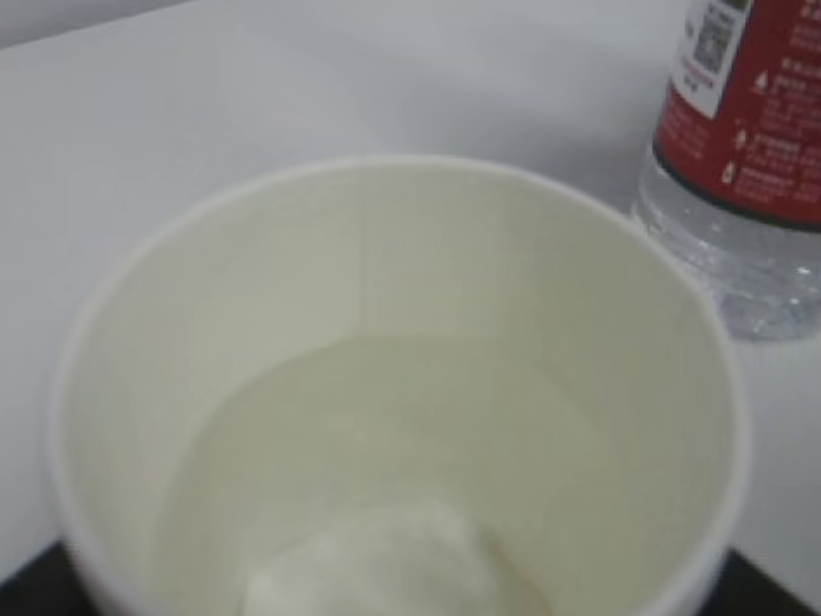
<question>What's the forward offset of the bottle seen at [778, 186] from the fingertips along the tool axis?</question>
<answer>Approx. 80 mm.</answer>
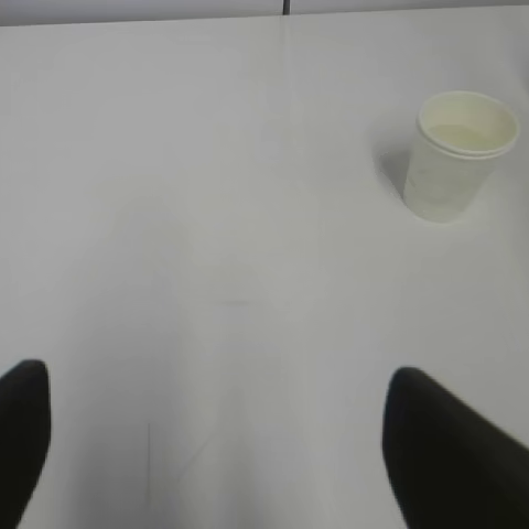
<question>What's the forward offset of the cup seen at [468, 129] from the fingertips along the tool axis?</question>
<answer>Approx. 335 mm.</answer>
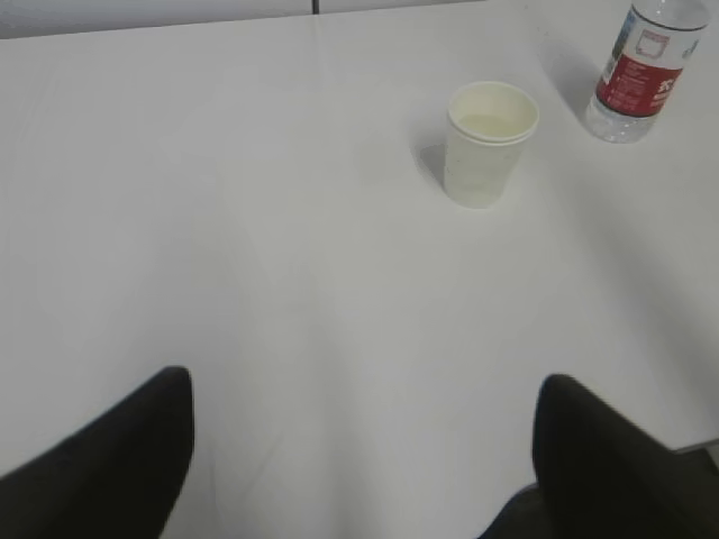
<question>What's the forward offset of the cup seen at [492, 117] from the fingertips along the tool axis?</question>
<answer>Approx. 366 mm.</answer>
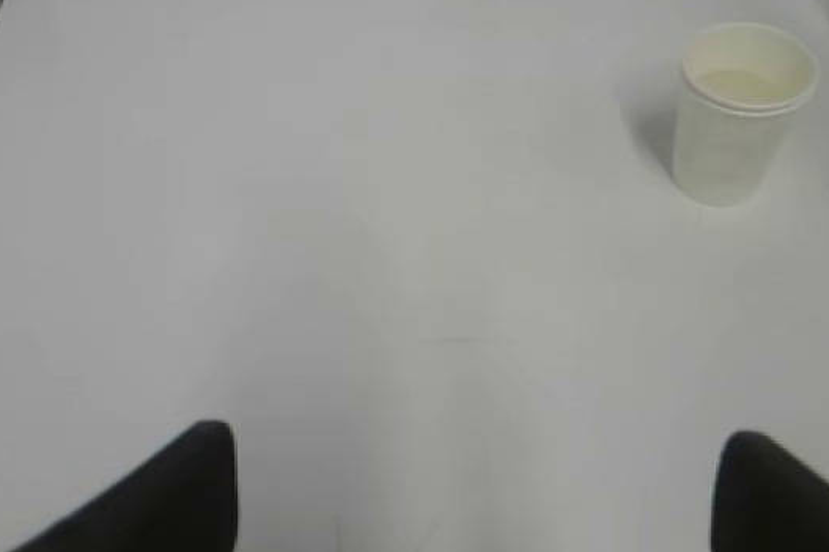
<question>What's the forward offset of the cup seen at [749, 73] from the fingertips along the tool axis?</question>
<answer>Approx. 351 mm.</answer>
